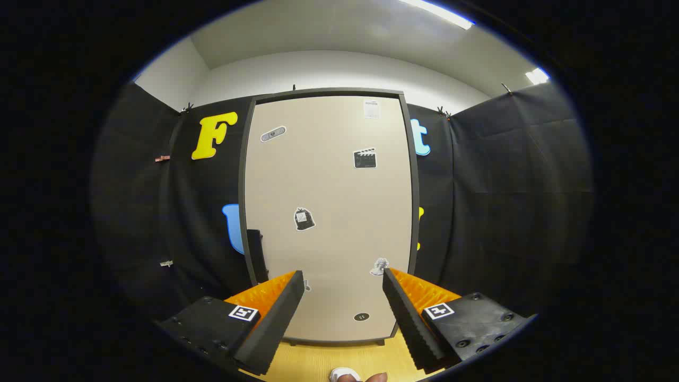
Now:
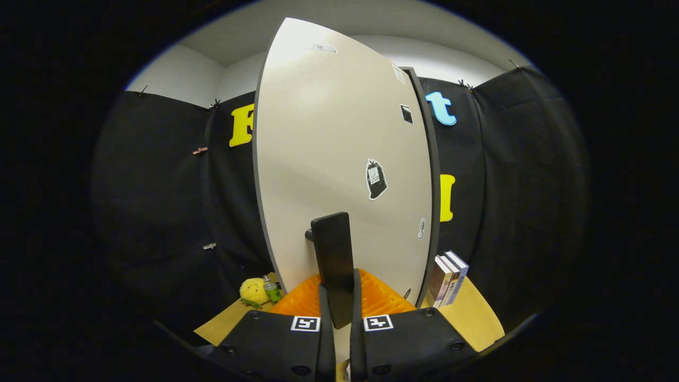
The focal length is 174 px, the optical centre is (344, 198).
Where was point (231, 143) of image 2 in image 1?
[194, 155]
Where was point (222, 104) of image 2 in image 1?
[193, 109]
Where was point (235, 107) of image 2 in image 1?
[205, 116]
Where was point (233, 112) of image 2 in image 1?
[202, 121]
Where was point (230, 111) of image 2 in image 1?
[199, 118]
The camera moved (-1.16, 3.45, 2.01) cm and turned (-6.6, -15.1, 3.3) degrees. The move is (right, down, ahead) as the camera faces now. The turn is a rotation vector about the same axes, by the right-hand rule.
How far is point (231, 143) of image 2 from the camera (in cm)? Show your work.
In image 1: (194, 155)
Lens distortion: too large to triangulate
Depth ≈ 81.1 cm
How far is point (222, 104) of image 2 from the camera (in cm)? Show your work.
In image 1: (193, 109)
Lens distortion: too large to triangulate
Depth ≈ 79.4 cm
